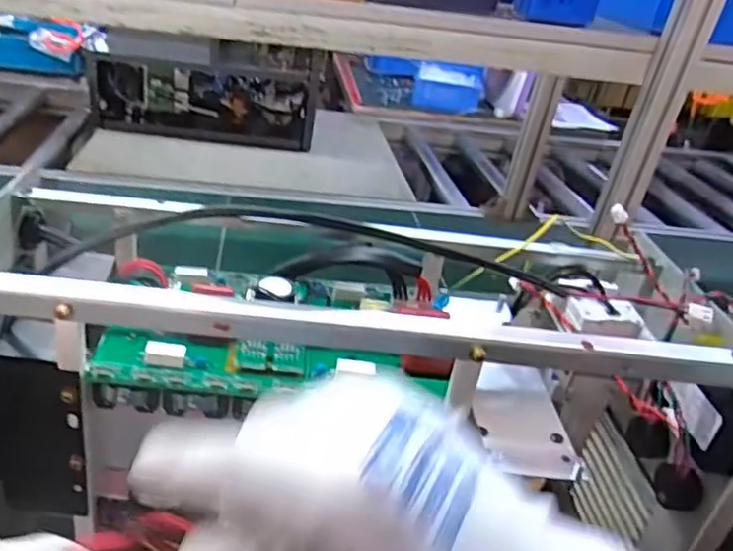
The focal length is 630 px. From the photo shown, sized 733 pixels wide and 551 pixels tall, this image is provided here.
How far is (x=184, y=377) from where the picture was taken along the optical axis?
346mm

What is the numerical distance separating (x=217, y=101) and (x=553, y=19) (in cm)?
93.1

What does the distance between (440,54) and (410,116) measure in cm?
110.5

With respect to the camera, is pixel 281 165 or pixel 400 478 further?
pixel 281 165

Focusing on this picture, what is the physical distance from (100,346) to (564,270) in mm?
330

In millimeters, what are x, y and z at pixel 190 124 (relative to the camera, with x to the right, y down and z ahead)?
(-453, -386, 1583)

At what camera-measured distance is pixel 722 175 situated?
6.735ft

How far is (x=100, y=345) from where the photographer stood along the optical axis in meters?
0.357

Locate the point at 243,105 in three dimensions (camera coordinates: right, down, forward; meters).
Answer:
(-0.311, -0.425, 1.554)

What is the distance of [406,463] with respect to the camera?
185 mm

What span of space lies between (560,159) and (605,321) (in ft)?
5.730

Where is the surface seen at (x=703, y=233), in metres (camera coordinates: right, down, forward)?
(0.784, -0.098, 1.552)

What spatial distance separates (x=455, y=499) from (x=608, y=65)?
85.2 cm

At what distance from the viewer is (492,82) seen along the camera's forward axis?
2.080 metres

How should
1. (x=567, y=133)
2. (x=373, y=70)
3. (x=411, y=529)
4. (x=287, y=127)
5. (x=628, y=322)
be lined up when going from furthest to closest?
1. (x=373, y=70)
2. (x=567, y=133)
3. (x=287, y=127)
4. (x=628, y=322)
5. (x=411, y=529)

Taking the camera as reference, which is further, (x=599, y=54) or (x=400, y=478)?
(x=599, y=54)

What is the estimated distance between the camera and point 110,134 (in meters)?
1.390

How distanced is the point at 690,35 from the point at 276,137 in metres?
0.979

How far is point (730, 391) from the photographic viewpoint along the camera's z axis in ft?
1.244

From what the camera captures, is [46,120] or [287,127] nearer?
[287,127]

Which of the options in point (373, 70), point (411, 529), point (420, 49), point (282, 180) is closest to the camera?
point (411, 529)

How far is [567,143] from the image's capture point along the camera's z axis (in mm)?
2049

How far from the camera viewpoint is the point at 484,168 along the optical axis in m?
1.733
